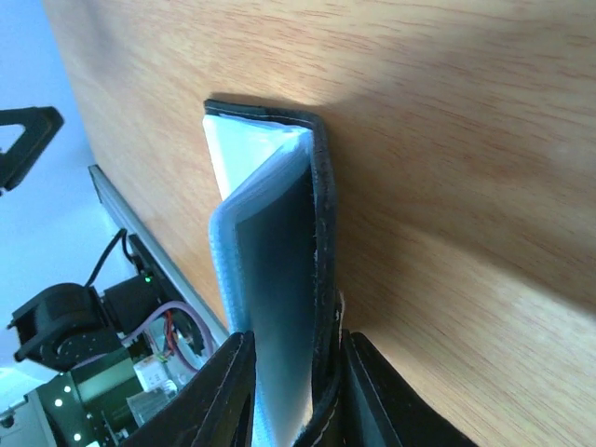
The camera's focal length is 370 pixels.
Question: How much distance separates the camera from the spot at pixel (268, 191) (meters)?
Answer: Looks like 0.099m.

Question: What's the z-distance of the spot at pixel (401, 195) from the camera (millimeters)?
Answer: Somewhere near 111mm.

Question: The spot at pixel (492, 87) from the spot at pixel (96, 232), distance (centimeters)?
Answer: ~76.9cm

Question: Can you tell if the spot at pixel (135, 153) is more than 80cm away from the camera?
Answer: no

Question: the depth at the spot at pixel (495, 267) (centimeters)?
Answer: Roughly 9.5cm.

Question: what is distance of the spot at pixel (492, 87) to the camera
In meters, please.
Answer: Around 0.080m.

